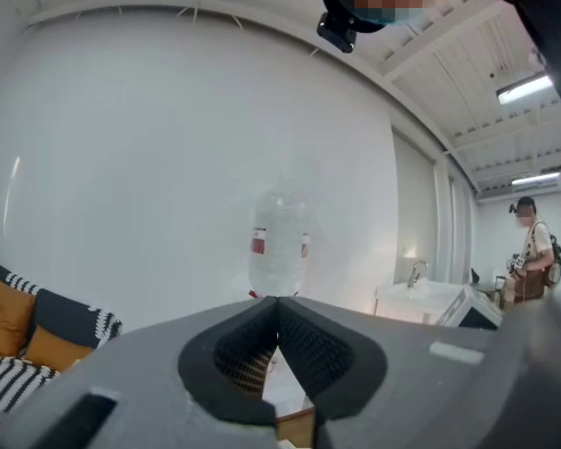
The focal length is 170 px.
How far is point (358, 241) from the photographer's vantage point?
1164 mm

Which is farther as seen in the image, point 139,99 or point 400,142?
point 400,142

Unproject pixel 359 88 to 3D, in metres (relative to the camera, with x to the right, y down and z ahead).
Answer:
(0.806, -1.363, 1.351)

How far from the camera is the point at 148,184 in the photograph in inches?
26.44

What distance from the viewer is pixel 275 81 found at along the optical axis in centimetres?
96.8

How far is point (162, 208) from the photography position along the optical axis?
69.7cm

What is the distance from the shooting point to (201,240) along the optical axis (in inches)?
29.90

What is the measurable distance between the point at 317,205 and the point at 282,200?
0.393 meters

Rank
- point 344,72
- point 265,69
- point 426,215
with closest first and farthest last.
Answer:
1. point 265,69
2. point 344,72
3. point 426,215

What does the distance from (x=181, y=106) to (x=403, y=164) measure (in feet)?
7.968

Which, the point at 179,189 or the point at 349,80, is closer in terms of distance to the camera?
the point at 179,189

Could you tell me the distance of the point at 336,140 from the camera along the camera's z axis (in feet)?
3.726

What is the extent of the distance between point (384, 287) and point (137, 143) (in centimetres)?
193.5

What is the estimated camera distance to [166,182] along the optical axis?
0.705 meters

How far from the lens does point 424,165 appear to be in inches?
87.52

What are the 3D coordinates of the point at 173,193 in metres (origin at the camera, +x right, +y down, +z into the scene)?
(-0.504, -0.140, 0.718)

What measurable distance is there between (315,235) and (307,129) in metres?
0.700

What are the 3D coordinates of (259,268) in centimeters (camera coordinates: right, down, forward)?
(-8.2, 17.4, 65.9)

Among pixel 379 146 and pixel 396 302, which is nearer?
pixel 396 302

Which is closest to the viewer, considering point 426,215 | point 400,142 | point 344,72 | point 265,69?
point 265,69

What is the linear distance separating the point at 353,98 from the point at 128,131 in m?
1.739

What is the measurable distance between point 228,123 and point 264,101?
0.293 meters

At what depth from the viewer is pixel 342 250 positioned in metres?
1.093
